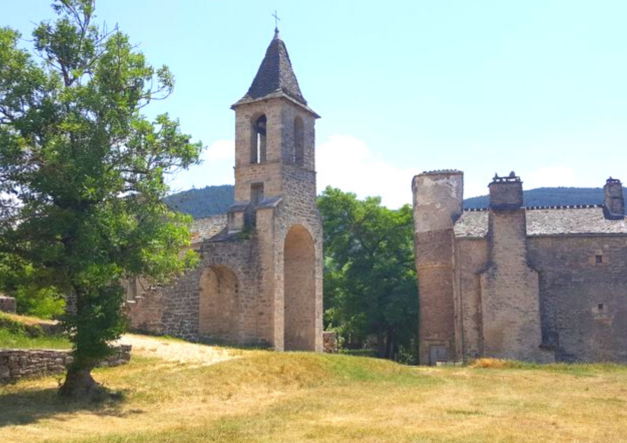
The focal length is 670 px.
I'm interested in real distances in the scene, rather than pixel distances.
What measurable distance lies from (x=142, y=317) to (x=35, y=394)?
13.8 meters

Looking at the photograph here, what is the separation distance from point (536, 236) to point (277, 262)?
39.4 feet

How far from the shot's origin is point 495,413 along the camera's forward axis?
1322 centimetres

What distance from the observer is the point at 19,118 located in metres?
13.9

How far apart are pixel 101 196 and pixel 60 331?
640cm

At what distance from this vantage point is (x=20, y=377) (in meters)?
14.9

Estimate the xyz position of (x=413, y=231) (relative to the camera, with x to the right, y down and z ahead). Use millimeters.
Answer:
(5635, 555, 37930)

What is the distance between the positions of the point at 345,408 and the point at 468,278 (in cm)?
1736

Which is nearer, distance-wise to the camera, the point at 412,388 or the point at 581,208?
the point at 412,388

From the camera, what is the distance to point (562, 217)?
30959 millimetres

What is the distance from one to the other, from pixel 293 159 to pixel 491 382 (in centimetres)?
1236

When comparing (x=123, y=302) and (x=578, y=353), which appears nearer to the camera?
(x=123, y=302)

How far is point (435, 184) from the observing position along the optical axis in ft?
108

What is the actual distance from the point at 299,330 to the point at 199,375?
39.0ft

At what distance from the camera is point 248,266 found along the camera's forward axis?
85.0 feet

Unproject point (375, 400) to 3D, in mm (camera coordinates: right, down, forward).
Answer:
(1404, 4031, 15095)

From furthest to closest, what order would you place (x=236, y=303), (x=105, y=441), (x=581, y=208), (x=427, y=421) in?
(x=581, y=208) > (x=236, y=303) > (x=427, y=421) > (x=105, y=441)

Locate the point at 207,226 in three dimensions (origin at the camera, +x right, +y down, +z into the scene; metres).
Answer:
(-4.60, 0.24, 29.03)

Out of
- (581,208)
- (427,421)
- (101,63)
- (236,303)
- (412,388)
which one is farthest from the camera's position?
(581,208)

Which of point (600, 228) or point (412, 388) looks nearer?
point (412, 388)

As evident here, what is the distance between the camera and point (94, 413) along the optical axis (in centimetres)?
1269

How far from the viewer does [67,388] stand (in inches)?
548

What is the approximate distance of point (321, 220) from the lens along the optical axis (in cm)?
2877
